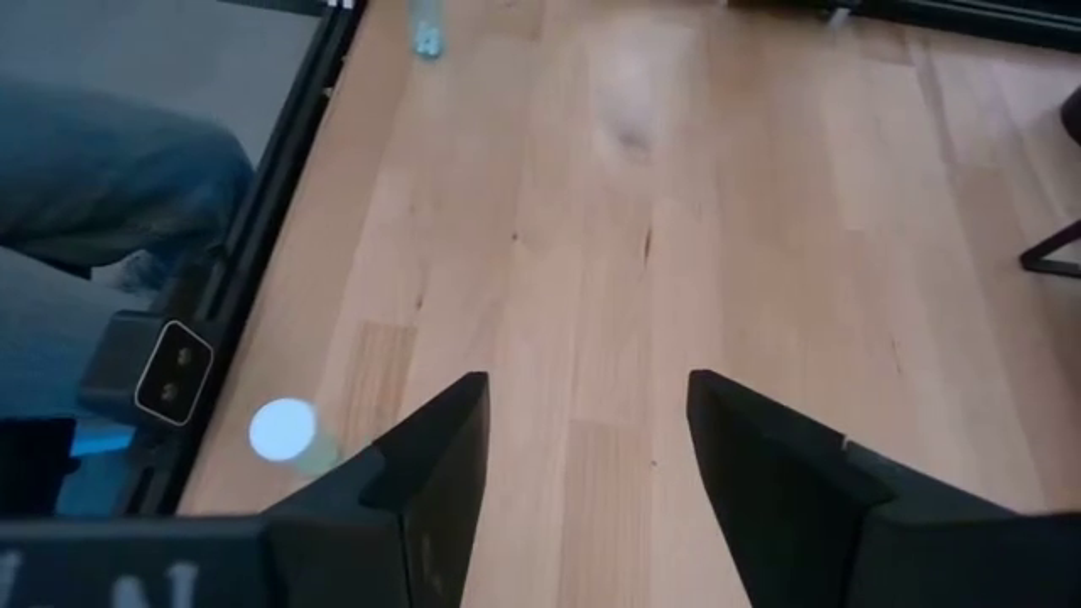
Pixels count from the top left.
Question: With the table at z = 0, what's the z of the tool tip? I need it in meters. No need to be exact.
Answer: 0.20

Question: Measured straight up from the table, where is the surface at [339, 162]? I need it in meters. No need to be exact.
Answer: 0.00

